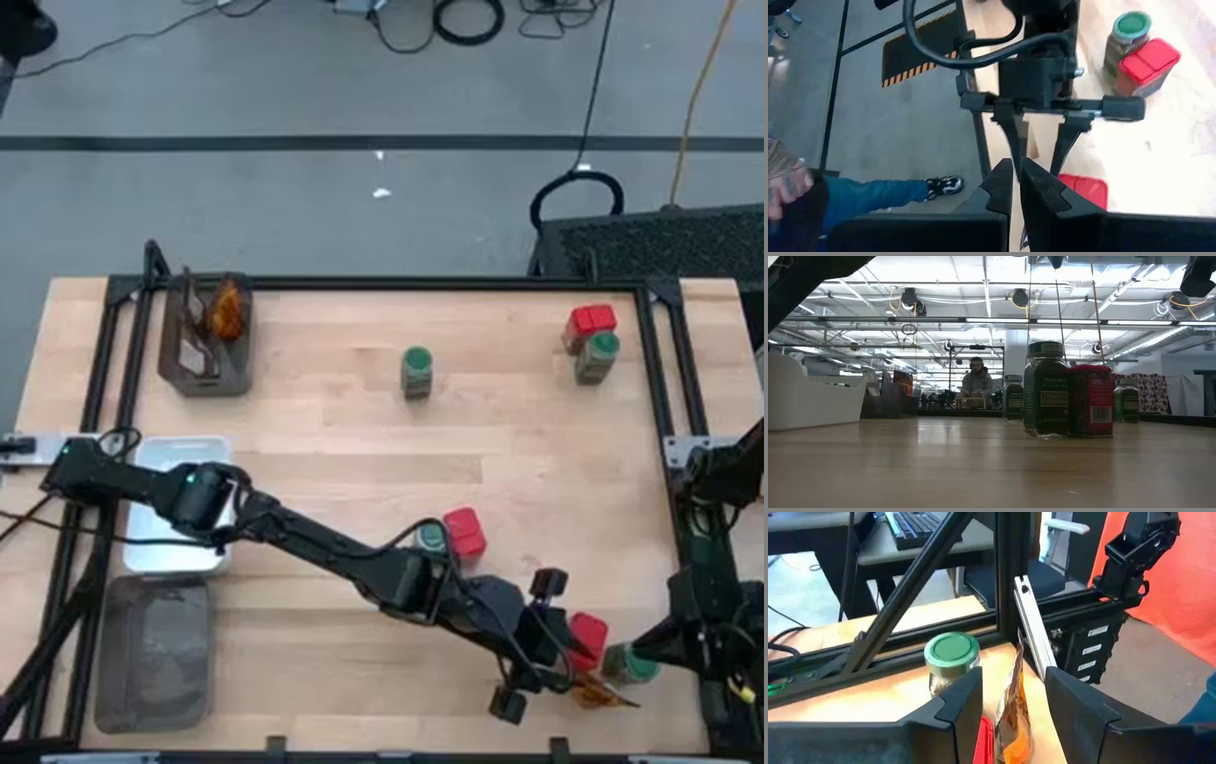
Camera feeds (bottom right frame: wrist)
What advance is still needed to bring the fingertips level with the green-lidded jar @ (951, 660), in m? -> 0.062 meters
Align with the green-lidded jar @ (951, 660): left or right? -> left
